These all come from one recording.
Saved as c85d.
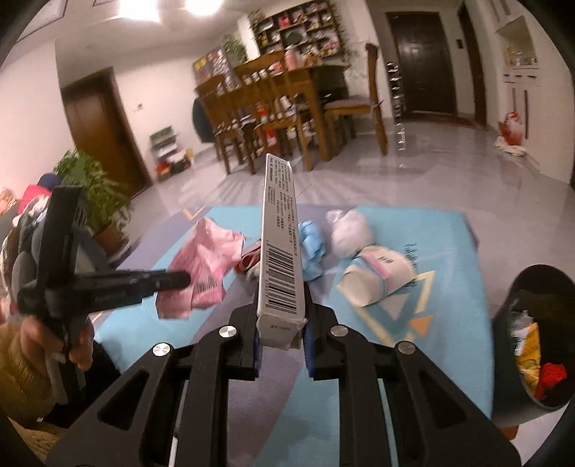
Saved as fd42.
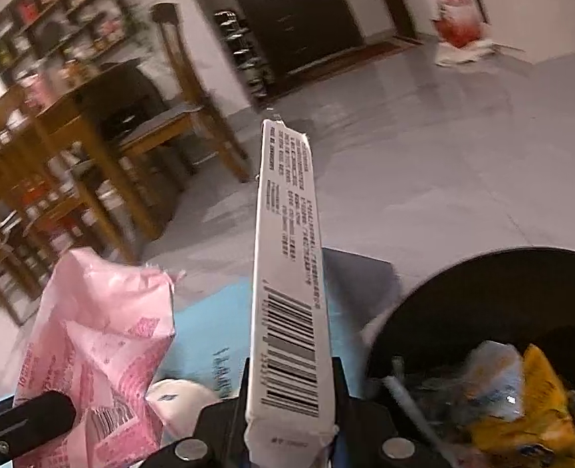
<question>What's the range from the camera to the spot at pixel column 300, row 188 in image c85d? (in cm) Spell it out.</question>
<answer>one hundred thirty-five centimetres</answer>
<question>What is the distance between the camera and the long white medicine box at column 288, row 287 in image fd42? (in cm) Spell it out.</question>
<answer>ten centimetres</answer>
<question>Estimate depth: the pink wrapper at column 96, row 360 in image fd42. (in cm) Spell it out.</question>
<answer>fifteen centimetres</answer>
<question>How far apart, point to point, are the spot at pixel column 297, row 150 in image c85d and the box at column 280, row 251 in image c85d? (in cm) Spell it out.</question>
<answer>two hundred fifteen centimetres</answer>
